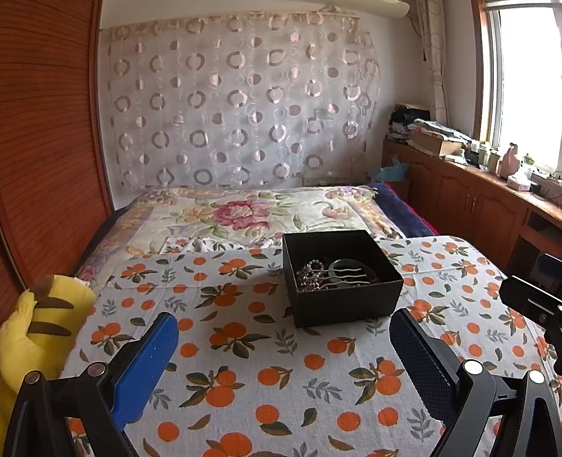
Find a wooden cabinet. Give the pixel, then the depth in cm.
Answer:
(478, 204), 122.2 cm

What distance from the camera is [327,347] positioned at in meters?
0.263

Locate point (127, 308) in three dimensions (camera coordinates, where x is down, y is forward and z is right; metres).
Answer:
(0.107, 0.306, -0.210)

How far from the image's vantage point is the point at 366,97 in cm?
198.0

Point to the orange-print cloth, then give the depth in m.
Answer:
[268, 385], 0.222 m

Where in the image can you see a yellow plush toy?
[34,342]

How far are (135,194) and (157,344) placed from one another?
232.3 cm

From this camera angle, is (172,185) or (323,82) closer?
(323,82)

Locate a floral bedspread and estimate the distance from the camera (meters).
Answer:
(251, 213), 1.218 meters

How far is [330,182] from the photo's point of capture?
226.6cm

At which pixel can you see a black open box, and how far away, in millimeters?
[345, 303], 277 millimeters

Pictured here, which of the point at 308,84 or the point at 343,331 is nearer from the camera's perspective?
the point at 343,331

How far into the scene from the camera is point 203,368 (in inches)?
9.29

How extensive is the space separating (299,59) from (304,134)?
2.122 ft

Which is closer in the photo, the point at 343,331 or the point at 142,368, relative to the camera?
the point at 142,368

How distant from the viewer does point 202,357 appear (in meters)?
0.249

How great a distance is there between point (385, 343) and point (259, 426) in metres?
0.165

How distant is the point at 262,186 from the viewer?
223.0cm

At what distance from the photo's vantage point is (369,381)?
0.220 m

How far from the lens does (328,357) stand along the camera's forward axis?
252 mm

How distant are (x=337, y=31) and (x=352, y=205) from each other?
1566 mm

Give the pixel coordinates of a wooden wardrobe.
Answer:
[28, 140]

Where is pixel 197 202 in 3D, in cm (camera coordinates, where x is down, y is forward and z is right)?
(-13.9, 133.7, -43.9)
